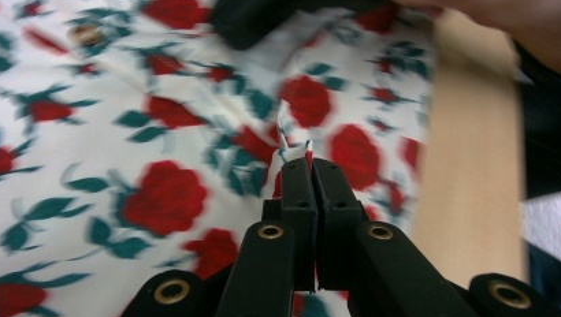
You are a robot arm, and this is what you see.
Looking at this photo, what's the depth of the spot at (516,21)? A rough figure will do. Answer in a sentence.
The camera is separated from the spot at (516,21) by 0.19 meters.

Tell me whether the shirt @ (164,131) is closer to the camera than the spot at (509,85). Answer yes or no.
Yes

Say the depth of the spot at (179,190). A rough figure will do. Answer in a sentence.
Relative to the camera, the spot at (179,190) sits at a depth of 0.13 meters.

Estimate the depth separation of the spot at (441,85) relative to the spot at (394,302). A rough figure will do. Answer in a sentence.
The distance from the camera to the spot at (441,85) exceeds that to the spot at (394,302) by 0.16 meters.

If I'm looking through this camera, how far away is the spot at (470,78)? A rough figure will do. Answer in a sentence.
Measured from the camera, the spot at (470,78) is 0.23 meters away.

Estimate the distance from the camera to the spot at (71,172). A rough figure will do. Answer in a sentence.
The photo places the spot at (71,172) at a depth of 0.12 meters.

